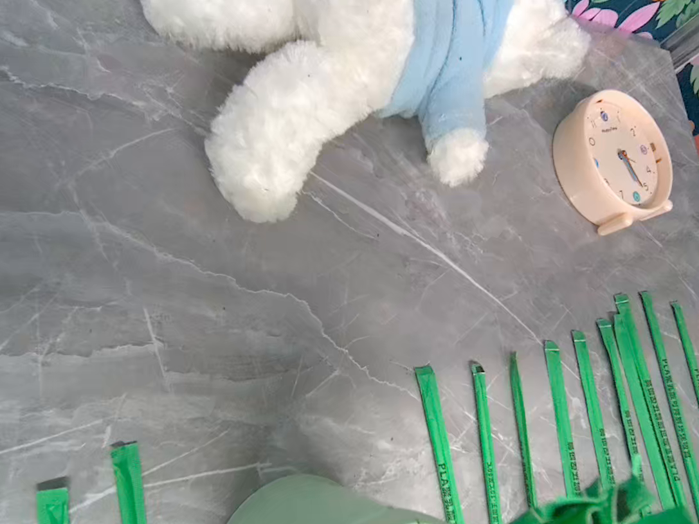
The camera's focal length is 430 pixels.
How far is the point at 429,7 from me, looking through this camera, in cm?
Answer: 27.9 centimetres, roughly.
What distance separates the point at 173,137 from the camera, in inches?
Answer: The point at 173,137 sits about 12.0 inches away.
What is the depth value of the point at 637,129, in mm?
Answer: I'd estimate 456 millimetres.
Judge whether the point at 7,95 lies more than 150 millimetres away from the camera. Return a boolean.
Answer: true
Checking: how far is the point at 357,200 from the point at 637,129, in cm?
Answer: About 33.1 centimetres, straight-line.
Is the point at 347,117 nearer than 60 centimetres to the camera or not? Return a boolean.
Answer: true
